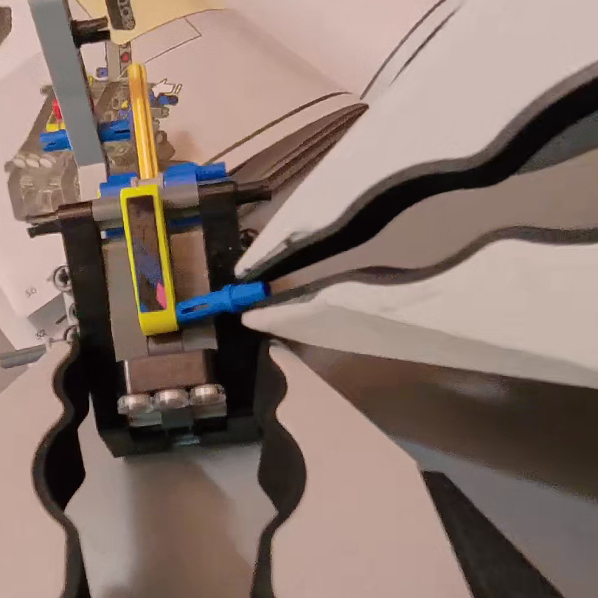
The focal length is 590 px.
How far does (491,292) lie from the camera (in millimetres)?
97

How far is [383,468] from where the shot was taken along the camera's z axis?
97 mm

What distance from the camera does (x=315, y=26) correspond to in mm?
225

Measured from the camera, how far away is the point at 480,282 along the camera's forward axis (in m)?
0.098

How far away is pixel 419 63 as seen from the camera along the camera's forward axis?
103mm

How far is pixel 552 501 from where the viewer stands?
150 millimetres

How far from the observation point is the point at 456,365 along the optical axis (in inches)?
4.13

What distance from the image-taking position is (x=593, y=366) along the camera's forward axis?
0.092 metres

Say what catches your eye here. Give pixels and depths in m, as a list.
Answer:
- yellow axle (145,121): 0.146 m
- grey beam (68,71): 0.138 m
- black-framed model (156,286): 0.118 m
- blue peg (221,299): 0.117 m
- open booklet (310,25): 0.226 m
